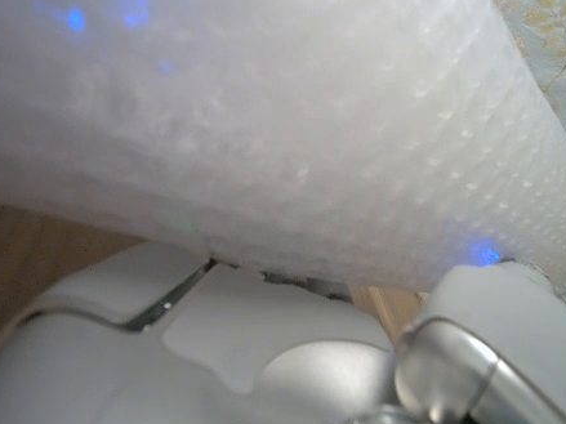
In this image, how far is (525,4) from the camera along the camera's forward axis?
45.9 cm

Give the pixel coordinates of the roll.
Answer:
(235, 119)

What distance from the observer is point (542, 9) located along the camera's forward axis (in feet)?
1.434

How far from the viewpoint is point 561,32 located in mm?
406

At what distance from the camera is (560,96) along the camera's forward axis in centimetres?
38.3
